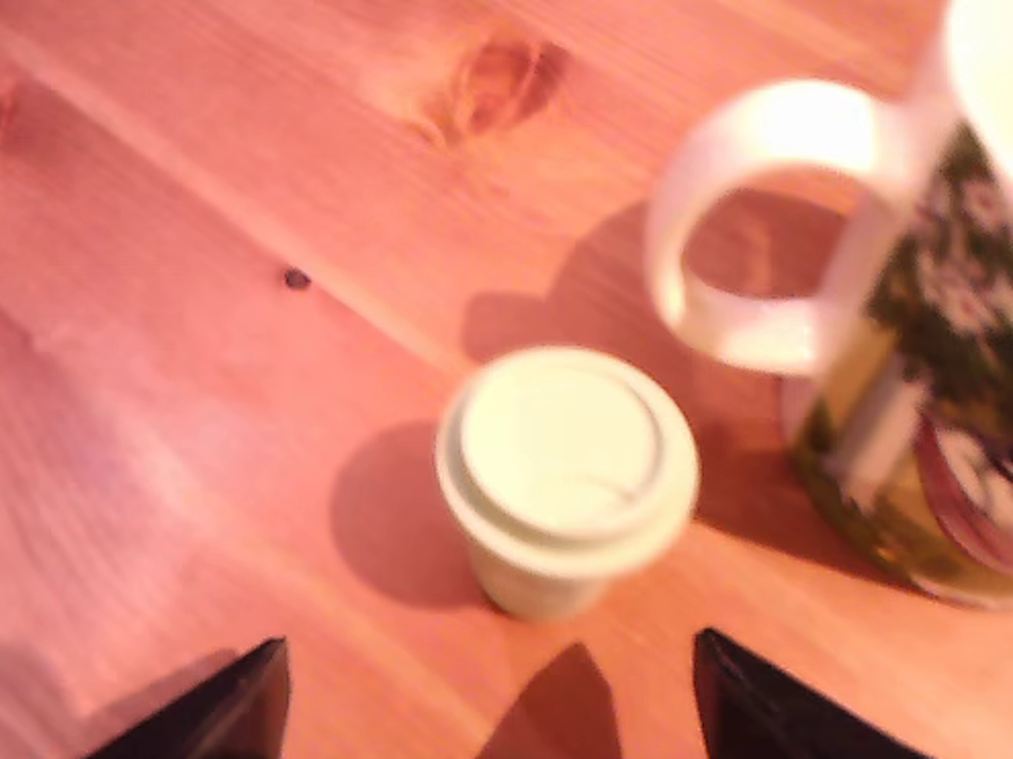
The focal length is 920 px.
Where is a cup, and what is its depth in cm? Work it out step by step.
Position in the image: (563, 451)
Endpoints: (458, 525), (680, 414)
Size in pixels = √((680 − 458)² + (525 − 414)²) = 248 px
True size ≈ 3.5 cm
Depth = focal length × true size / size in pixels = 920 × 3.5 / 248 = 13.0 cm
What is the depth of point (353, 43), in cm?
22.9
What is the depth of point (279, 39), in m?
0.229
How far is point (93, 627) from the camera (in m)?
0.156
